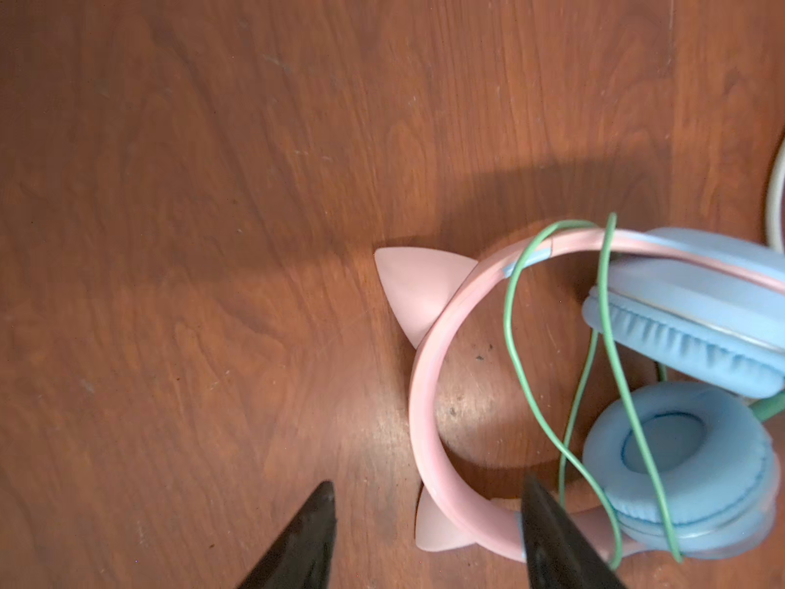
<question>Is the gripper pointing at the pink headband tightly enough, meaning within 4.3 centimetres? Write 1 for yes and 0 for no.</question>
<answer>1</answer>
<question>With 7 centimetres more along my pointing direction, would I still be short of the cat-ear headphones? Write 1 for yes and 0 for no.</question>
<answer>0</answer>
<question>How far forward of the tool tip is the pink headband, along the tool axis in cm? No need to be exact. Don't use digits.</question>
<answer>Eight centimetres</answer>
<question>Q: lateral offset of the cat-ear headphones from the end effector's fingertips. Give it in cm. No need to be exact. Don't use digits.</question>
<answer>Right: ten centimetres</answer>
